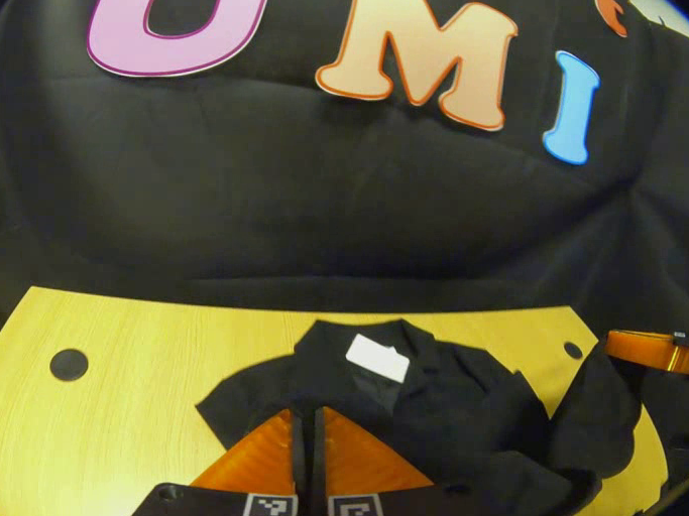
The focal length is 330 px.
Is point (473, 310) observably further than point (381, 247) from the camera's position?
Yes

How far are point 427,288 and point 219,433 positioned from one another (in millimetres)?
543

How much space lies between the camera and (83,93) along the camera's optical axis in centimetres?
29.6

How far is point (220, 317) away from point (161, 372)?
124 mm

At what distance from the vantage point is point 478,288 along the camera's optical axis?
73.1cm

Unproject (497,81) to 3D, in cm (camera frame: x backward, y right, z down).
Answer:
(-44.1, 28.4, -35.5)

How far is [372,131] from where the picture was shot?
0.454 m

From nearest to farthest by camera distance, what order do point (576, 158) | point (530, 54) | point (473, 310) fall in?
point (530, 54) < point (576, 158) < point (473, 310)

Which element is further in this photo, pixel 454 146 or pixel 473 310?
pixel 473 310

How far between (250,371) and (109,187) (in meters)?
0.395

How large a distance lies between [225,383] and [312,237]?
31.7cm

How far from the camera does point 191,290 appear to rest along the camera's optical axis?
1.833ft

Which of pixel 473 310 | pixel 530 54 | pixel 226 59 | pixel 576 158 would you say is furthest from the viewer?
pixel 473 310

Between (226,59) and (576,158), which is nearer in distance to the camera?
(226,59)

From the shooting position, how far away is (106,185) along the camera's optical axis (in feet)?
1.309

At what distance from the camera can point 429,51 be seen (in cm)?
39.1

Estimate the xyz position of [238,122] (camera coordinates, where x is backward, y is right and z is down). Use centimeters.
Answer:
(-40.0, -14.6, -22.1)

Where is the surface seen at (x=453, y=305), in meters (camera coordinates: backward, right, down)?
(-0.748, 0.269, 0.132)

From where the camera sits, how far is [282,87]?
384 millimetres

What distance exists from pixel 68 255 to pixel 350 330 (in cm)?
55.6

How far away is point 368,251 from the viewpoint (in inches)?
23.16

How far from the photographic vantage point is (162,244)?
488mm

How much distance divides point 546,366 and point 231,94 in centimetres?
69.9
